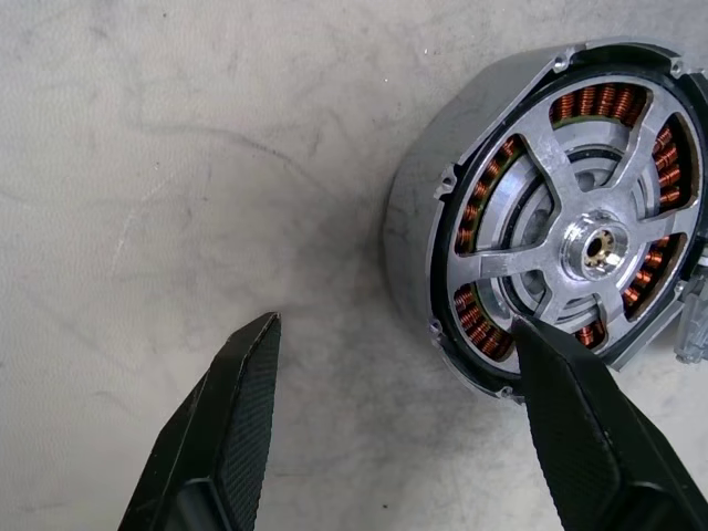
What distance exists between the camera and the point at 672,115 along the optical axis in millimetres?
93

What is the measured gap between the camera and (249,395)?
0.265ft

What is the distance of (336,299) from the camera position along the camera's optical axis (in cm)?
10.4

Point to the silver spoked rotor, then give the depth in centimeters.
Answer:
(519, 205), 9.1 centimeters

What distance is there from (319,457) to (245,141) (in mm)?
82

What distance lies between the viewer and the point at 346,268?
102 millimetres

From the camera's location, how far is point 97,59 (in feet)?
0.250

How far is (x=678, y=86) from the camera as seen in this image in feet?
0.295

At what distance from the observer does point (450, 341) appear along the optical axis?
94 mm

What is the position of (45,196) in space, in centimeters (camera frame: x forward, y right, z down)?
(8.0, -5.6, -1.2)

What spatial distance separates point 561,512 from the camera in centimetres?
7.6

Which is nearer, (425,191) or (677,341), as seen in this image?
(425,191)

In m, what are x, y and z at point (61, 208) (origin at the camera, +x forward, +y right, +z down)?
(0.081, -0.054, -0.010)

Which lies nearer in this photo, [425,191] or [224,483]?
[224,483]

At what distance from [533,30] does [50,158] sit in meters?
0.102

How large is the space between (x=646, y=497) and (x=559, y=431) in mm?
19

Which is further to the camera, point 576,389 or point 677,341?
point 677,341

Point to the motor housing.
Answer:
(443, 144)

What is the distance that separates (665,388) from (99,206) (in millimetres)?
180
